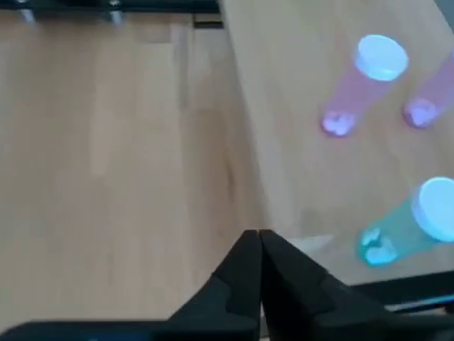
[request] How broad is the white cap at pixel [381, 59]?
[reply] 1.1 inches, roughly.
